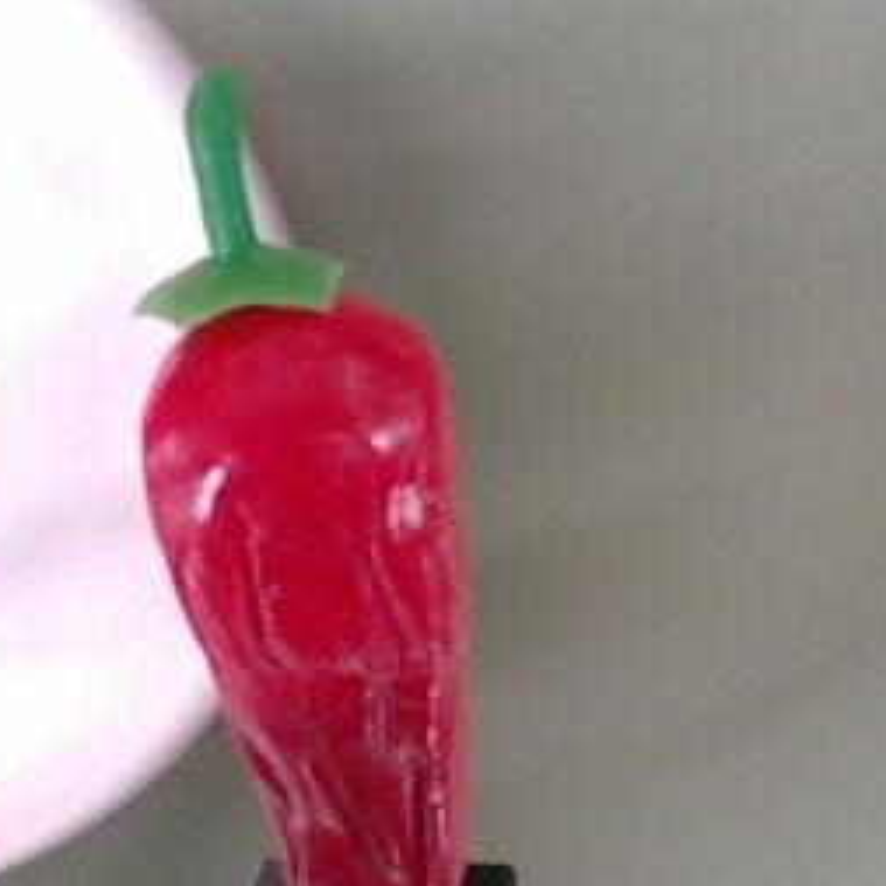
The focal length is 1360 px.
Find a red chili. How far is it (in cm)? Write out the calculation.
Location: (295, 414)
Opposite edges: (215, 674), (464, 636)
Size in pixels = √((464 − 215)² + (674 − 636)²) = 252 px
Actual size ≈ 2.6 cm
Distance = focal length × actual size / size in pixels = 1360 × 2.6 / 252 = 14.0 cm
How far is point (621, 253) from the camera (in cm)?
26.1
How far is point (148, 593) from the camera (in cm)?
25.7
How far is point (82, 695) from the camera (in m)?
0.261
